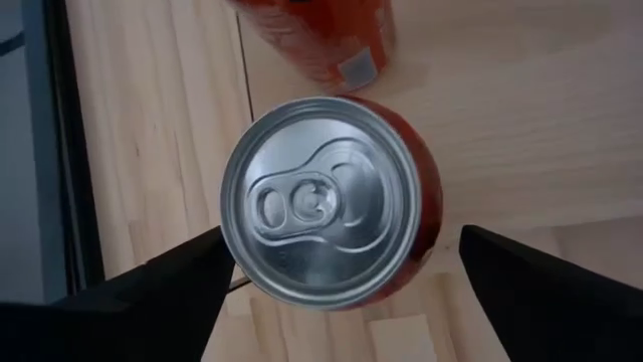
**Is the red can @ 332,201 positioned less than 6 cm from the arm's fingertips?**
yes

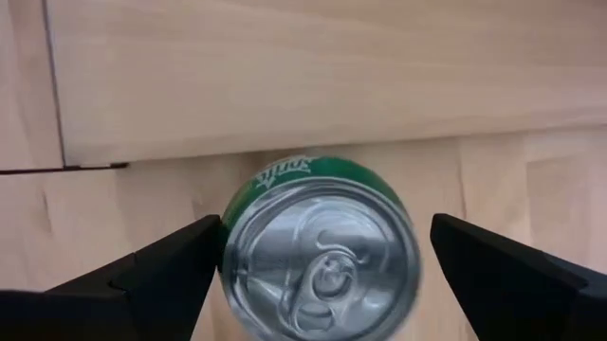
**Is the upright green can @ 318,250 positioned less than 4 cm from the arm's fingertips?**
yes

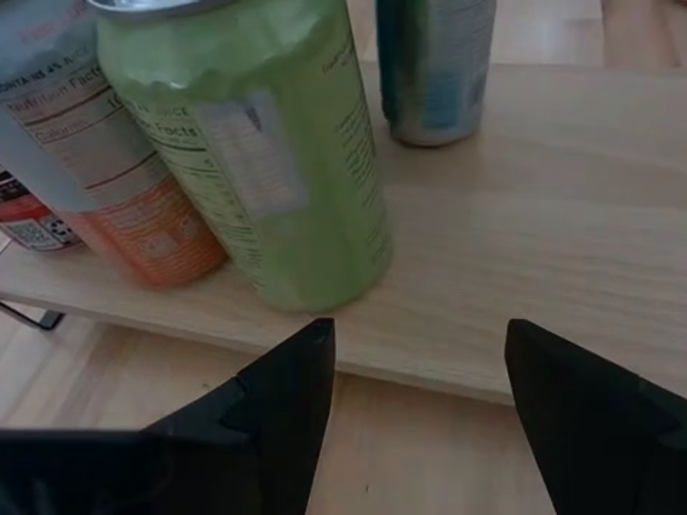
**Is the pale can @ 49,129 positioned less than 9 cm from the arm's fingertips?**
no

